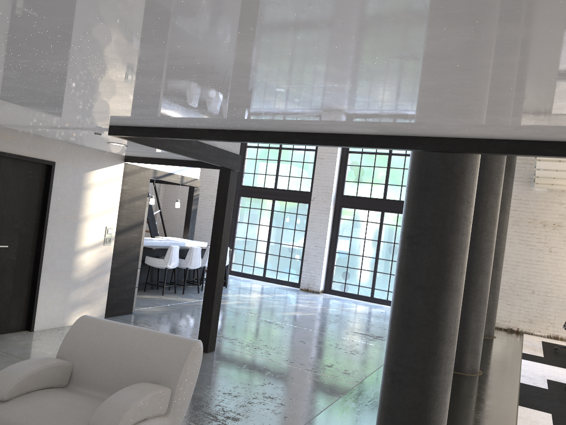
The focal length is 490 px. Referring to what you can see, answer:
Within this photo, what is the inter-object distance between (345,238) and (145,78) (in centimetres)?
1015

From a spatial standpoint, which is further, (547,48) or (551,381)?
(551,381)

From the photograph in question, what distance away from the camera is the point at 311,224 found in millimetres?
12354

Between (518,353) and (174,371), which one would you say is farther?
(518,353)

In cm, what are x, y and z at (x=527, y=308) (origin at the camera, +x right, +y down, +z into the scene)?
(503, 182, 1008)

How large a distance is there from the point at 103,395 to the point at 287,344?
3.72 m

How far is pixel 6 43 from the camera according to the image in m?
2.16

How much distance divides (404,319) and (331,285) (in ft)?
28.4

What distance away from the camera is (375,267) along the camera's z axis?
467 inches

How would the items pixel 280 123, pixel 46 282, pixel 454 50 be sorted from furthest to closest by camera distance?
1. pixel 46 282
2. pixel 280 123
3. pixel 454 50

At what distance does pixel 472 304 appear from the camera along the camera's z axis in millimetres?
6368

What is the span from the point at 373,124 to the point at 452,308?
1648 millimetres

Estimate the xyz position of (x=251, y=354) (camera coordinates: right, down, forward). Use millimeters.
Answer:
(-389, 1644, 6005)

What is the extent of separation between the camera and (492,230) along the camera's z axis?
6401 mm

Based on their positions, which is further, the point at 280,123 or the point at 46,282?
the point at 46,282

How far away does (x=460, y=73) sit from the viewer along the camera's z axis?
179cm

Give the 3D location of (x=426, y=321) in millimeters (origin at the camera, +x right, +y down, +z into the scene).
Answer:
(1060, 746, 3621)

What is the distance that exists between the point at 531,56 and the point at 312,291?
10923mm

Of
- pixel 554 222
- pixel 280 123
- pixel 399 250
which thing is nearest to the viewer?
pixel 280 123

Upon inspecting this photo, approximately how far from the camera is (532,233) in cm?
1011

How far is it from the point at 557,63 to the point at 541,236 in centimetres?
957

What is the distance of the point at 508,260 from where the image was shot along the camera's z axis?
10.3m

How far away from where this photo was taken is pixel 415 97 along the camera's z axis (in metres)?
2.16
